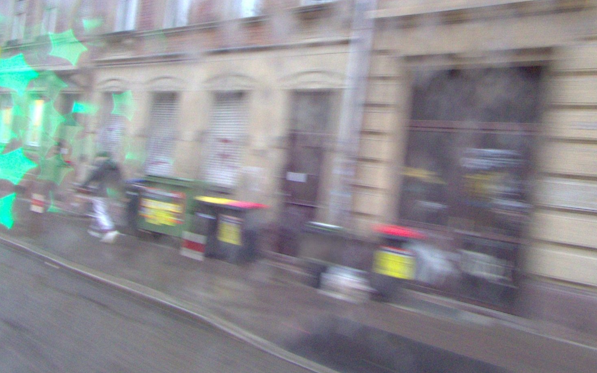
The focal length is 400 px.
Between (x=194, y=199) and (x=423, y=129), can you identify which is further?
(x=194, y=199)

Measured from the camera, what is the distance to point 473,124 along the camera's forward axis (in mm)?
6067

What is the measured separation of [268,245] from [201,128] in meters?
2.93

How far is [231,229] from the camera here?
22.9 ft

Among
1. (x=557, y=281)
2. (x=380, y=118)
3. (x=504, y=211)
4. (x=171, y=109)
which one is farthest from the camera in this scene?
(x=171, y=109)

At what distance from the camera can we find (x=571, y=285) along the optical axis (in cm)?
503

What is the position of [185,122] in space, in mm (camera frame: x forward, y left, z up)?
(8907, 2490, 1360)

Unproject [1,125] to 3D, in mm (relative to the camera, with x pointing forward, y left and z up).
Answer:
(13878, 10140, 1997)

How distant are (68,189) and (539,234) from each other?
11.4m

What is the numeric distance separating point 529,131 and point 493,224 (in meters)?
1.39

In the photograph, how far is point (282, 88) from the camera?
754cm

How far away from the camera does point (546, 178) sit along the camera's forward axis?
536 cm

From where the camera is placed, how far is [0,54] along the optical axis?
36.9 feet

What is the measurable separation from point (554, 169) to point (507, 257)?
136cm

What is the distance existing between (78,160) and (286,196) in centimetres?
685

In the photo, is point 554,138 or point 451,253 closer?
point 554,138

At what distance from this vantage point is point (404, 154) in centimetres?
664

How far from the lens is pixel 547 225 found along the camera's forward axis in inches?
207

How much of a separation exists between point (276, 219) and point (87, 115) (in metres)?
6.78

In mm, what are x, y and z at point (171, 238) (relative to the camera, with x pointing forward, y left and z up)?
(8671, 2731, -1083)

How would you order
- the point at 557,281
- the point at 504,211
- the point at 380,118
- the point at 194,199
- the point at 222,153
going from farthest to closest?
the point at 222,153, the point at 194,199, the point at 380,118, the point at 504,211, the point at 557,281

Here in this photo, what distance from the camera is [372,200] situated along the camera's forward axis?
6.44m

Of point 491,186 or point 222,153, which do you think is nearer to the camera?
point 491,186
